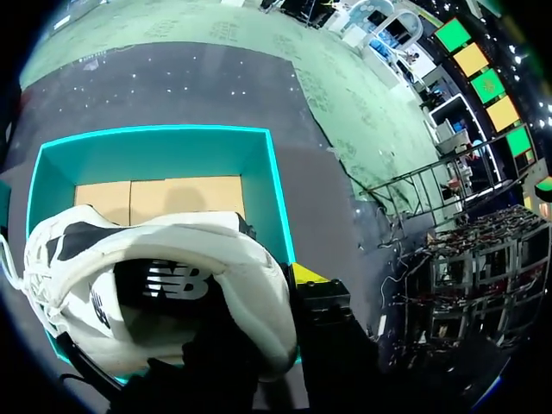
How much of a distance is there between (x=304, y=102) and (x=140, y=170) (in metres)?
1.825

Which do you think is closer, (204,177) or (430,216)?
(204,177)

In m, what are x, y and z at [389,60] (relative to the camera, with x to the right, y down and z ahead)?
(3.111, -3.927, 3.371)

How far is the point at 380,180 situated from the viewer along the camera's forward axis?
1.872 metres

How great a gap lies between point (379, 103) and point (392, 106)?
30.16 inches

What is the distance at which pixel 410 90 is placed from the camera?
3774mm

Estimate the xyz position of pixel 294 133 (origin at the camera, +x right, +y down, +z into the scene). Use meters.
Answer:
(0.124, -0.561, 1.496)

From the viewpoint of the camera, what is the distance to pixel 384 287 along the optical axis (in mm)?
1468

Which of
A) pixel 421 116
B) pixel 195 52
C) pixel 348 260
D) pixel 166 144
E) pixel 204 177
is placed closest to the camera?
pixel 166 144

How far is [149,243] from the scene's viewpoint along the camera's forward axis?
62mm

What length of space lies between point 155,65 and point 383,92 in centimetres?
419.6

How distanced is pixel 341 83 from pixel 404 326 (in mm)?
3543

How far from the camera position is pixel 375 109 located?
2491 millimetres

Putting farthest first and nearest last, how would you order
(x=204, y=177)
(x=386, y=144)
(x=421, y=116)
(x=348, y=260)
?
(x=421, y=116) → (x=386, y=144) → (x=348, y=260) → (x=204, y=177)

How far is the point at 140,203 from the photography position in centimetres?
24.2

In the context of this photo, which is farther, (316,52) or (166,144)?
(316,52)

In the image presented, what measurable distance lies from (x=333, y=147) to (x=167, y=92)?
1575 millimetres

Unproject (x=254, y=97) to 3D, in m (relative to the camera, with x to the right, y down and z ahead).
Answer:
(-0.230, -0.892, 1.435)

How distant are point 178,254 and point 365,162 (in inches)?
80.76

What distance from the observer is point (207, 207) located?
294 mm

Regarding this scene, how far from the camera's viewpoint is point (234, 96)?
1.353 meters

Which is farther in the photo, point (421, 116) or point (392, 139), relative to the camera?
point (421, 116)

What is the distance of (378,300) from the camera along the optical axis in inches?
54.80
